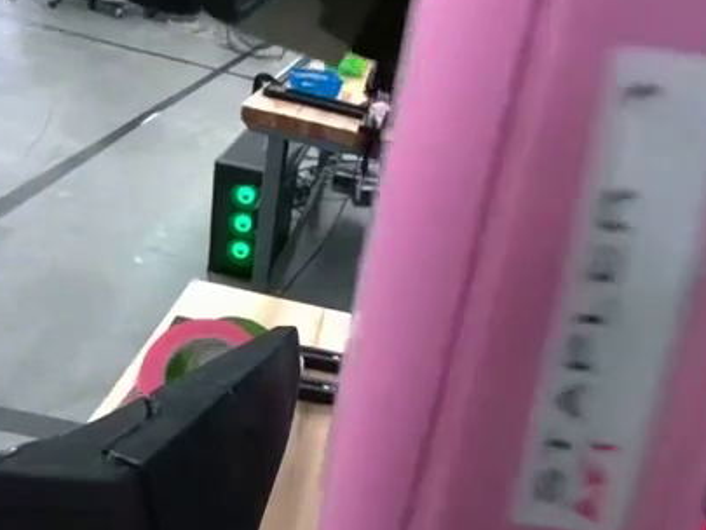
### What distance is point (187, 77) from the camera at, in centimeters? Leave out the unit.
438.9

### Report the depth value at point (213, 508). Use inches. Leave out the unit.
3.0

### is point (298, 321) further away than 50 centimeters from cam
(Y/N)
Y

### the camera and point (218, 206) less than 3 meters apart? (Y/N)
Y

